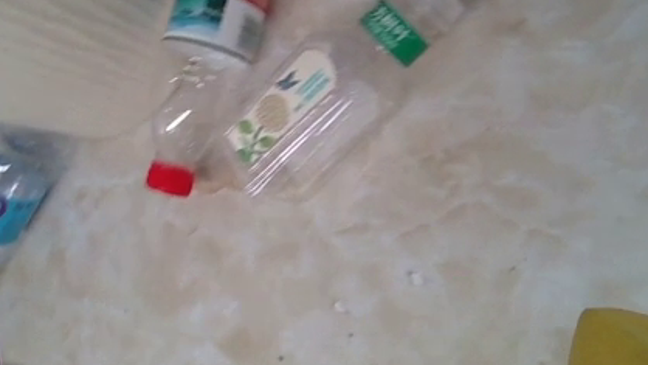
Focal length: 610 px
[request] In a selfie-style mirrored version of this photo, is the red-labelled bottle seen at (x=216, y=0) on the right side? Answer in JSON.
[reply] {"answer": "yes"}
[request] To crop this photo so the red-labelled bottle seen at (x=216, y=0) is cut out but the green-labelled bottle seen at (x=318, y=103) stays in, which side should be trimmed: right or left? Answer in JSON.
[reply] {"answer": "left"}
